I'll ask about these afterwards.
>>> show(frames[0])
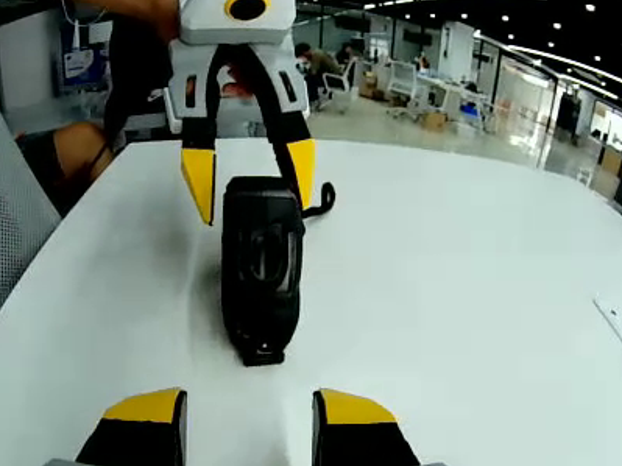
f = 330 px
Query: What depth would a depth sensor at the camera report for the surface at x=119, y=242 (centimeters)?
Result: The depth of the surface at x=119, y=242 is 25.5 cm.
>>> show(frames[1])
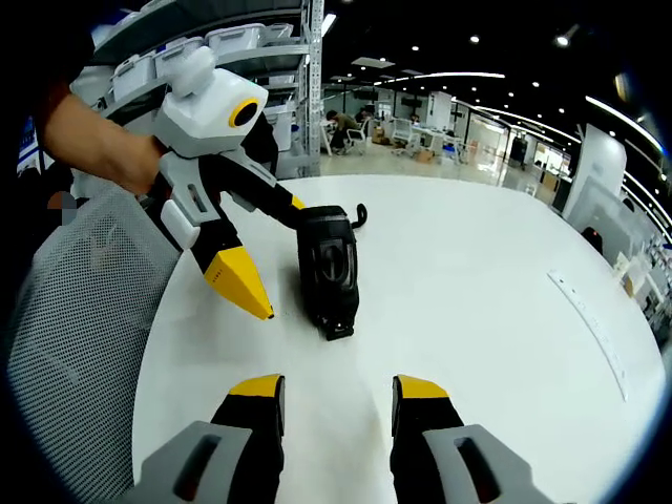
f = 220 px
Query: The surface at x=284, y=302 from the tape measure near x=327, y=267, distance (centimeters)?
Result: Going straight from the surface at x=284, y=302 to the tape measure near x=327, y=267 covers 7.4 cm.
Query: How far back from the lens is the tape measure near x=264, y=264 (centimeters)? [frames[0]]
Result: By my estimate, the tape measure near x=264, y=264 is 16.8 cm from the camera.
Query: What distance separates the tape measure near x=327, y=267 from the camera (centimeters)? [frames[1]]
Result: Along the camera's viewing axis, the tape measure near x=327, y=267 is 16.1 cm out.
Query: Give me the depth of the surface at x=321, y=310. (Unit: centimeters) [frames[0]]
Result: The camera is separated from the surface at x=321, y=310 by 22.2 cm.
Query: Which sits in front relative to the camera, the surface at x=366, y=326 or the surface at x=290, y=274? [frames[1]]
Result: Comparing the surface at x=366, y=326 and the surface at x=290, y=274, the smaller distance from the camera belongs to the surface at x=366, y=326.
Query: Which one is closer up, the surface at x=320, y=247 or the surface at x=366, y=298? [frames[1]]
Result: Weighing the surface at x=320, y=247 against the surface at x=366, y=298 for camera distance, the nearer is the surface at x=320, y=247.
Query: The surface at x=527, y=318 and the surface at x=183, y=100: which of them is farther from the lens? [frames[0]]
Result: Of the surface at x=527, y=318 and the surface at x=183, y=100, the one sitting further away is the surface at x=527, y=318.
